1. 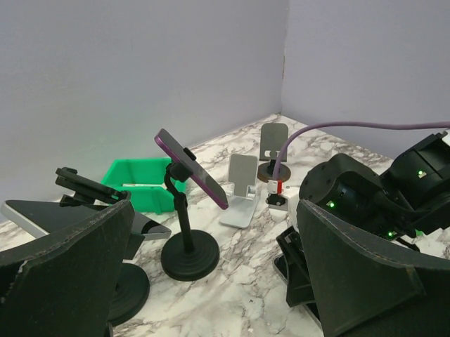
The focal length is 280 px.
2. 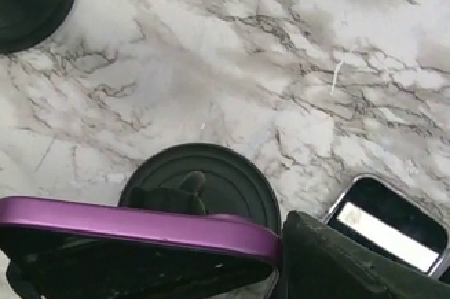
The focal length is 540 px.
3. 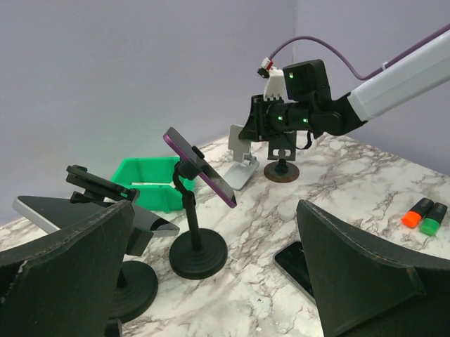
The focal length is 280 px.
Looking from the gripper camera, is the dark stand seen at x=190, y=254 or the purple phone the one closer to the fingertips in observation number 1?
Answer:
the purple phone
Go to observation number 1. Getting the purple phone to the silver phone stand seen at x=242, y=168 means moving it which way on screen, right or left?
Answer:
right
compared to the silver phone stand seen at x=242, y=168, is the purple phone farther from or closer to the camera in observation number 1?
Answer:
closer
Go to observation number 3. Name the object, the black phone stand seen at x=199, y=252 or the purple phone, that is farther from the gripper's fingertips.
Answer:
the black phone stand
